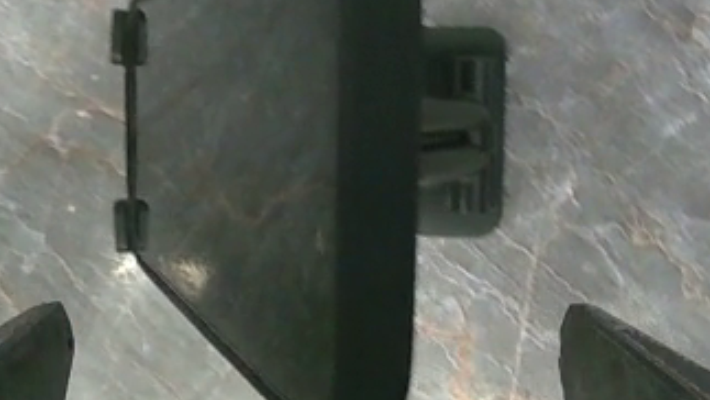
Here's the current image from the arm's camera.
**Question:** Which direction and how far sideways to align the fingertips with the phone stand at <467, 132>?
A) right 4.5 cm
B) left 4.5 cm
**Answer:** A

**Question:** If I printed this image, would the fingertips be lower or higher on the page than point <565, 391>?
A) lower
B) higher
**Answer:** B

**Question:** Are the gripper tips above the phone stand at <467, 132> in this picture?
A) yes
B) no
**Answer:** B

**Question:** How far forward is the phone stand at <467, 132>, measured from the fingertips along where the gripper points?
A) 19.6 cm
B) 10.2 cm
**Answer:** B

